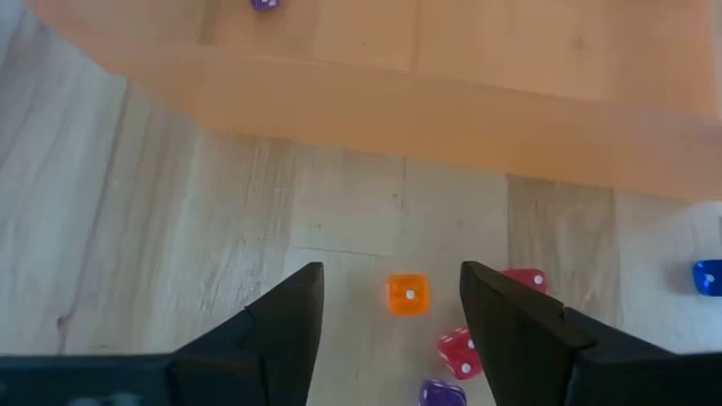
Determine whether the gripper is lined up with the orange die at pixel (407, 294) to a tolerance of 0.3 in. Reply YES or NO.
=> NO
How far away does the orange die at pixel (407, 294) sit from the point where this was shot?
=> 5.0 in
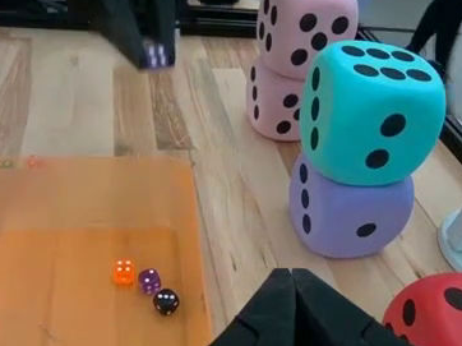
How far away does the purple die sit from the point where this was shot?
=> 12.8 in
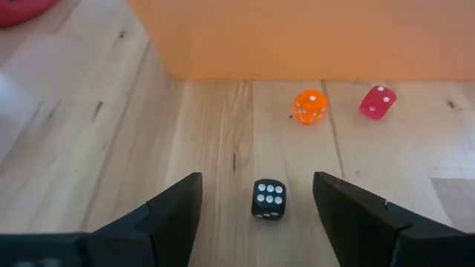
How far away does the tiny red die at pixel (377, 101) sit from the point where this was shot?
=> 5.2 in
